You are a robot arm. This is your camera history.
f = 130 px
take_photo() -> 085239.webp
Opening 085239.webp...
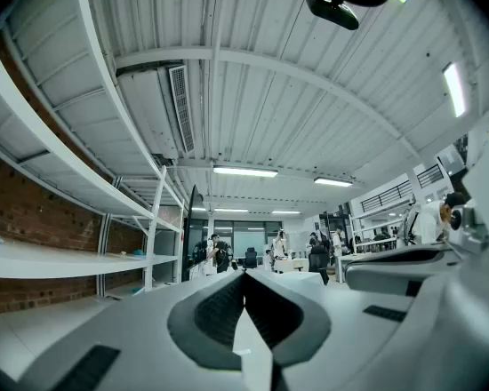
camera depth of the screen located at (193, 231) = 1.1 meters
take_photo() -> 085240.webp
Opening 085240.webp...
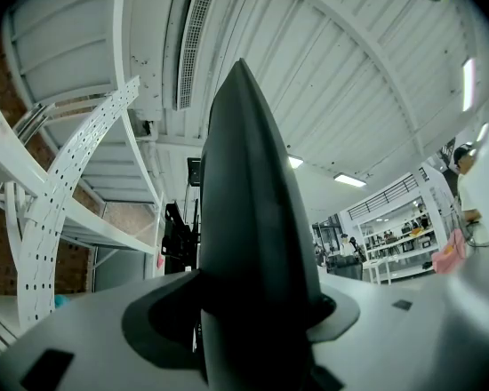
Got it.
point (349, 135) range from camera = 1.8 meters
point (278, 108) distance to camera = 1.5 meters
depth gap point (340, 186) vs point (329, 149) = 1.2 meters
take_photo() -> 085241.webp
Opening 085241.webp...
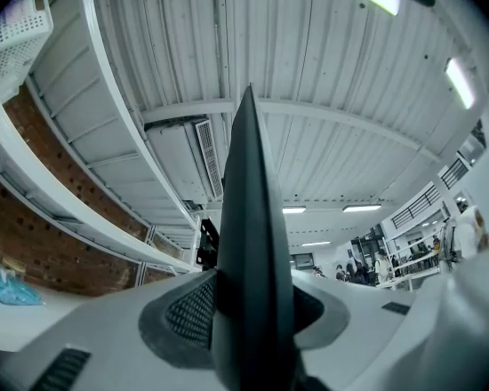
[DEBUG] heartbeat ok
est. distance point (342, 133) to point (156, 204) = 2.4 meters
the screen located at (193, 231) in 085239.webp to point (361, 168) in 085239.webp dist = 3.5 meters
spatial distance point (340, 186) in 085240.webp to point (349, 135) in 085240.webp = 2.0 meters
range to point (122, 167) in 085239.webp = 1.0 meters
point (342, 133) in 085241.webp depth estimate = 1.6 meters
